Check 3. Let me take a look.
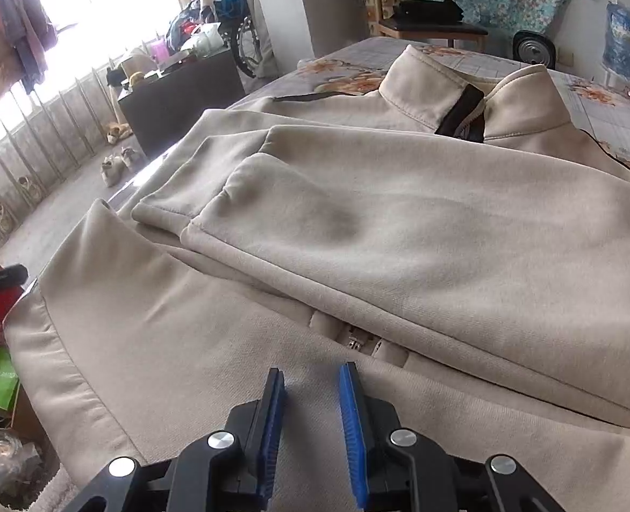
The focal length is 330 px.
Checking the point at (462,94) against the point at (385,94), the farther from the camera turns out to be the point at (385,94).
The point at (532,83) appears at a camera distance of twenty-one centimetres.
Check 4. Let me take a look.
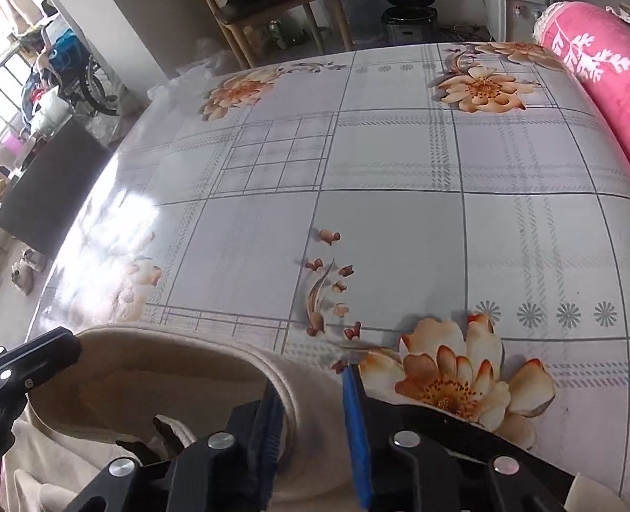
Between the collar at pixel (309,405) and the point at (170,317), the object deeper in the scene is the point at (170,317).
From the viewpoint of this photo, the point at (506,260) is seventeen centimetres away.
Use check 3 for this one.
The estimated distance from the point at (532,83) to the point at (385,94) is fourteen centimetres.
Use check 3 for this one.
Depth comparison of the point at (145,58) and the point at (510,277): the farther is the point at (145,58).
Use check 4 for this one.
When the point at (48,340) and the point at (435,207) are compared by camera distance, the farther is the point at (435,207).
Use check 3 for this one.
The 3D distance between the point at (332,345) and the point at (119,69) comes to one hundred ninety centimetres.
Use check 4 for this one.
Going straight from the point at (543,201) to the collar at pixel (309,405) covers nineteen centimetres.
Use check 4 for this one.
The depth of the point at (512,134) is twenty-one centimetres.
